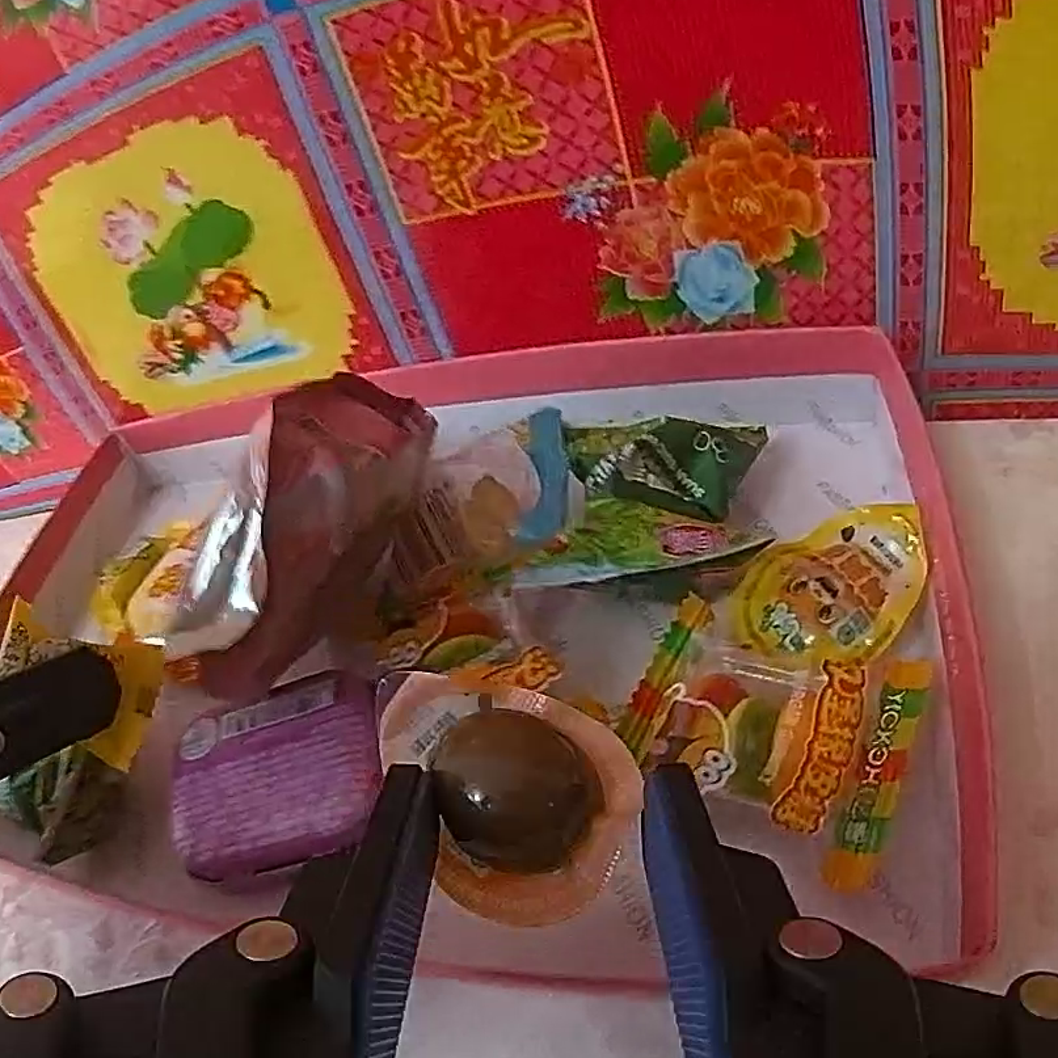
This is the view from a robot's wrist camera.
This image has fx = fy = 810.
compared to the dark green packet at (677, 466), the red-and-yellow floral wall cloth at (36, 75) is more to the left in this shot.
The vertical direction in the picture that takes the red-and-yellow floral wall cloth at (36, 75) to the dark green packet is down.
